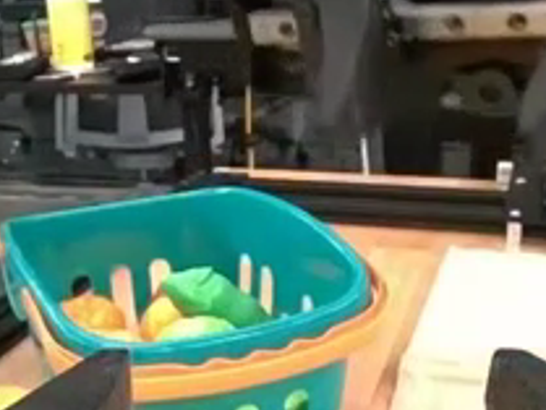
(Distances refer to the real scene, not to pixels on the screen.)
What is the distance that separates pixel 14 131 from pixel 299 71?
357.3 cm

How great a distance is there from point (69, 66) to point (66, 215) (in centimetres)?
173.1

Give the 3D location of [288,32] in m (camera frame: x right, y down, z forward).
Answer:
(0.005, -0.062, 0.307)

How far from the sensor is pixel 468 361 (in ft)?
1.69

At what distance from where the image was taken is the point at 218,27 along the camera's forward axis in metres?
1.19

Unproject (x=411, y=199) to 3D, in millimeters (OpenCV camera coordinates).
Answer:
(127, -4, 795)

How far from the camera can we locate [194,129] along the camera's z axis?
2.32 m

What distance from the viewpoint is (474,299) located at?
608mm

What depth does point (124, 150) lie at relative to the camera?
8.612 feet

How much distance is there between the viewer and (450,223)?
0.76 metres

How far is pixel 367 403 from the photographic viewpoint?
47.3 centimetres

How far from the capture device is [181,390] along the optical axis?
0.36 metres

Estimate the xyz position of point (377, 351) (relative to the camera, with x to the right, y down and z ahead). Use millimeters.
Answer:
(65, 92, 533)

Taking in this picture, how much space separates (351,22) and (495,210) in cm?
52.3

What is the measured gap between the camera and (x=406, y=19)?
286 mm

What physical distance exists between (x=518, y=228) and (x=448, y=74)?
0.45 metres
